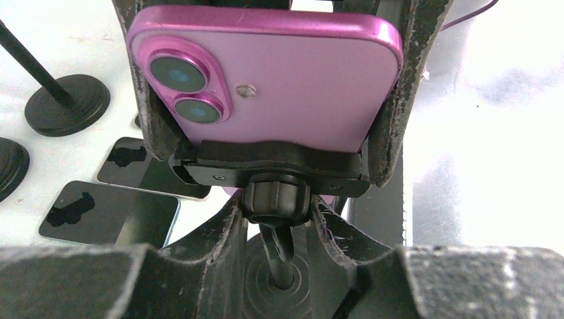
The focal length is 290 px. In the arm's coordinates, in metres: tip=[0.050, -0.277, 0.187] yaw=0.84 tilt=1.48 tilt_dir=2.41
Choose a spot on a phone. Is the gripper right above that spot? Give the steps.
Phone: at (261, 74)
Spot straight below the gripper: (279, 194)
Error right in the image ≈ -0.003 m
Error up in the image ≈ -0.007 m (as if seen from straight overhead; perspective puts the point's pixel above the landing spot)
Image right, in the arm's axes = (cos(yaw), sin(yaw)) = (cos(0.84), sin(0.84)) = (0.667, 0.745)
Image up, in the arm's axes = (-sin(yaw), cos(yaw)) = (-0.745, 0.667)
Move = error right × image right + error up × image up = -0.003 × (0.667, 0.745) + (-0.007) × (-0.745, 0.667) = (0.003, -0.007) m
Target = tip + move = (0.050, -0.277) + (0.003, -0.007) = (0.053, -0.284) m
Length of the move = √(0.003² + (-0.007)²) = 0.008 m
Lined up (within 0.02 m)? 0.008 < 0.02, so yes
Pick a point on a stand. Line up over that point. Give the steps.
Stand: at (67, 104)
Spot straight below the gripper: (279, 194)
Error right in the image ≈ -0.313 m
Error up in the image ≈ 0.227 m
Image right, in the arm's axes = (cos(yaw), sin(yaw)) = (cos(0.84), sin(0.84)) = (0.667, 0.745)
Image up, in the arm's axes = (-sin(yaw), cos(yaw)) = (-0.745, 0.667)
Move = error right × image right + error up × image up = -0.313 × (0.667, 0.745) + 0.227 × (-0.745, 0.667) = (-0.378, -0.082) m
Target = tip + move = (0.050, -0.277) + (-0.378, -0.082) = (-0.328, -0.359) m
Length of the move = √((-0.378)² + (-0.082)²) = 0.387 m
Already lined up (within 0.02 m)? 0.387 ≥ 0.02, so no
